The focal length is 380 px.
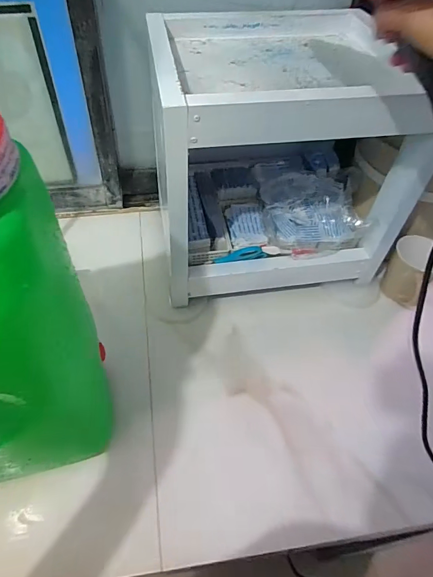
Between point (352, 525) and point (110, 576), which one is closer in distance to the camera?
point (110, 576)

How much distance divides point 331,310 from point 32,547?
53.1cm

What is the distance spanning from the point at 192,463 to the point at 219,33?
2.070 ft

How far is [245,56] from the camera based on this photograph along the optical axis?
0.526 metres

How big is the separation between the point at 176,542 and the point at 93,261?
470 millimetres

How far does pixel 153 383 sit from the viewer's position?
570 mm

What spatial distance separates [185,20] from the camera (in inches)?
21.58

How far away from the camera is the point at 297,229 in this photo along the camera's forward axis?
0.625 metres

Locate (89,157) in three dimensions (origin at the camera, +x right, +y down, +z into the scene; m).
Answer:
(-0.248, -0.255, 0.700)

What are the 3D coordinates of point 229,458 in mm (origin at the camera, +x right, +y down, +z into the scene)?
(16, 224, 529)

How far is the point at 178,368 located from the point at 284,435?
0.577 feet

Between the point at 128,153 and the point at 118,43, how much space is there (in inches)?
8.15

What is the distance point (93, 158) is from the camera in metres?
0.701

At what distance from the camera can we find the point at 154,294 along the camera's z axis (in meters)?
0.658

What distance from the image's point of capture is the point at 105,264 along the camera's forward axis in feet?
2.360

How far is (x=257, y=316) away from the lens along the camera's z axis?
2.153ft

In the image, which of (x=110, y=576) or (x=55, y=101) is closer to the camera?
(x=110, y=576)

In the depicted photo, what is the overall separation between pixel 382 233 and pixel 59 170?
0.588 m

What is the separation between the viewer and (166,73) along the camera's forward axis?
1.340 feet

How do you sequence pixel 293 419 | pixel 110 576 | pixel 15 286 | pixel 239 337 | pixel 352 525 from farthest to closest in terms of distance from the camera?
pixel 239 337 > pixel 293 419 > pixel 352 525 > pixel 110 576 > pixel 15 286

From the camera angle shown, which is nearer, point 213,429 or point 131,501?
point 131,501

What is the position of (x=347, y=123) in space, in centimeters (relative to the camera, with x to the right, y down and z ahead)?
(15.2, -19.3, 43.1)

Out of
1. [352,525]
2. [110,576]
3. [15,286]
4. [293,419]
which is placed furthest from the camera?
[293,419]
